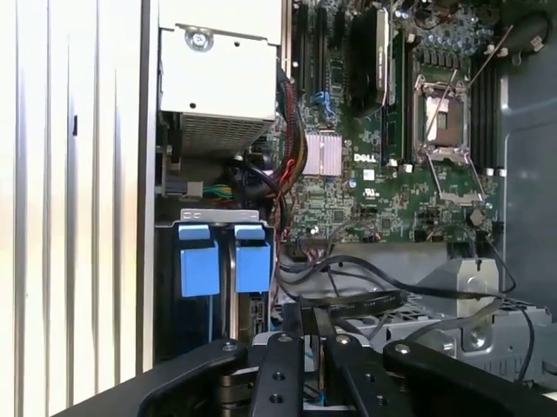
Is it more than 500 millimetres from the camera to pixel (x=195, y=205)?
No

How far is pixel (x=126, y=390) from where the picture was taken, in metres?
0.081 metres

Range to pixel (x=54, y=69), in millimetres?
307 millimetres

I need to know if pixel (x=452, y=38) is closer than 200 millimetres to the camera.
No

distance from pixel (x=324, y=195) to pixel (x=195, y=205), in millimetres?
154 millimetres

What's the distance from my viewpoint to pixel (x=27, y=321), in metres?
0.299 metres

